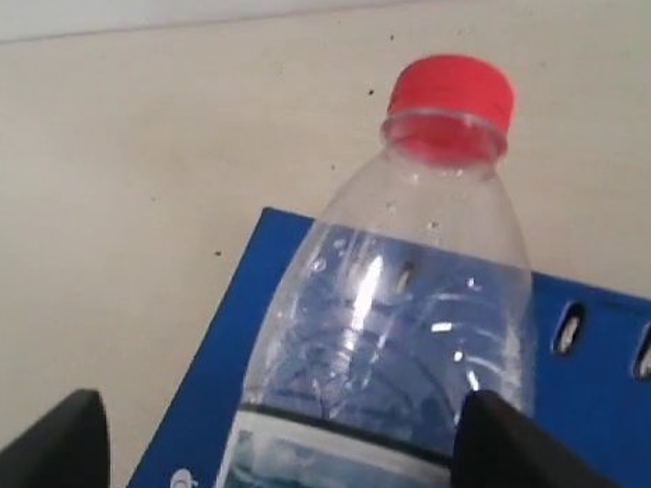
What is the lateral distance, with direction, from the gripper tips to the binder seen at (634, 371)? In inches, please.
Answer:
Right: 3.2 in
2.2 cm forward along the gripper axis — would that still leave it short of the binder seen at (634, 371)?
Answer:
Yes
